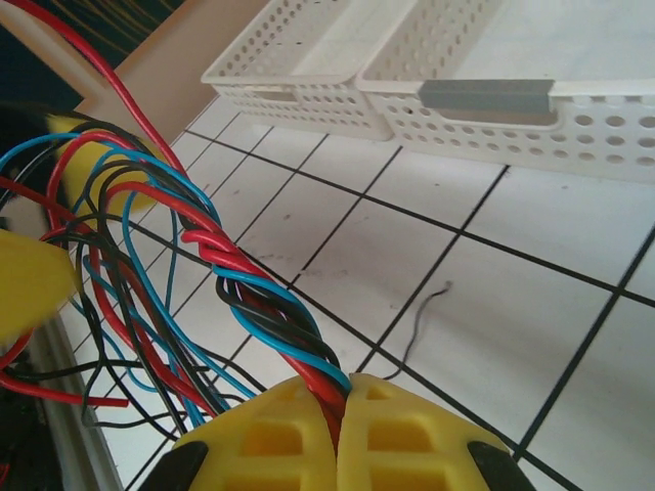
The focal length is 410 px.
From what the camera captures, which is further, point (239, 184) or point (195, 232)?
point (239, 184)

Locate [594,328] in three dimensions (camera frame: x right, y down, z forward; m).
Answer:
(0.140, 0.042, 0.211)

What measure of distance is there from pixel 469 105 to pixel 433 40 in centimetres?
14.2

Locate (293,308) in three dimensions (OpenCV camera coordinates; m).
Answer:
(-0.007, 0.013, 0.089)

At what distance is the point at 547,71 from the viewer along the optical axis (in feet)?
1.060

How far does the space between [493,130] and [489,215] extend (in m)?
0.057

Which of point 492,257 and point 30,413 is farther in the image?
point 30,413

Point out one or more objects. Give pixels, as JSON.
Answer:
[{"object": "cables", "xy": [268, 308]}]

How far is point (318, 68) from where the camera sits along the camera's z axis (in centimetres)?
52.3

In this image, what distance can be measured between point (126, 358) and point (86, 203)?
0.810 feet

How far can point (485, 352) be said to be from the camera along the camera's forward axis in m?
0.231

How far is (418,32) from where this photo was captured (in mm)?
331

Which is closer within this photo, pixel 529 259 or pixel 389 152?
pixel 529 259

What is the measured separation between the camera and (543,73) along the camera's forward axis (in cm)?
32.4

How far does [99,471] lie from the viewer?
32.3cm

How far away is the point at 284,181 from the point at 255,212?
44 millimetres

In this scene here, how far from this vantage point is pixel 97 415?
0.364 meters

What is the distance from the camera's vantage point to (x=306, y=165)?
1.375ft
